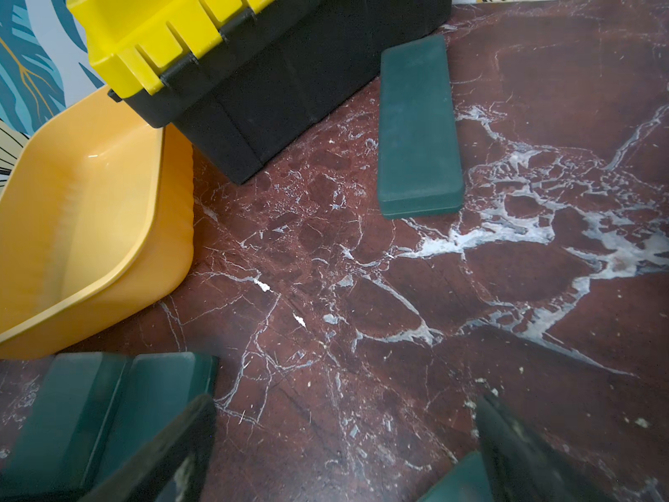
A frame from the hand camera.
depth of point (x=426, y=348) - 0.198 m
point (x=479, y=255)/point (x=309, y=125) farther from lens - point (x=309, y=125)
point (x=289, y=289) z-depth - 0.256 m
